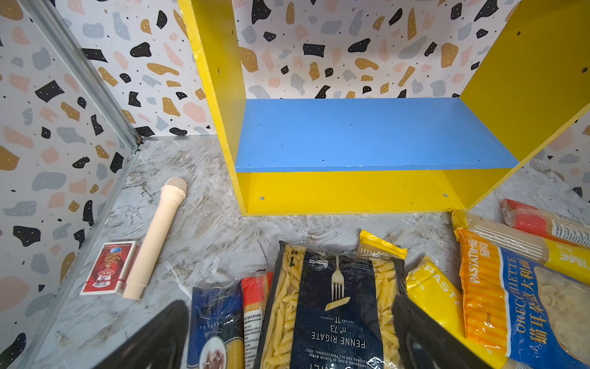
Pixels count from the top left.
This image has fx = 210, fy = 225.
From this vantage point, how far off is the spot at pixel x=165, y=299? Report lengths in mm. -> ~360 millimetres
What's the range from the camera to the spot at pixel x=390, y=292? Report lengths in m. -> ~0.304 metres
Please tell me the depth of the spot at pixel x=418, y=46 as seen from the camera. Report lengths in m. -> ~0.504 metres
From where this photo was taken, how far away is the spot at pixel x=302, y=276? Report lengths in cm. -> ~31.7 centimetres
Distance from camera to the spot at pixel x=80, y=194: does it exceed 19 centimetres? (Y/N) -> Y
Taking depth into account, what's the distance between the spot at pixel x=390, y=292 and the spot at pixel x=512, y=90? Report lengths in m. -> ~0.395 metres
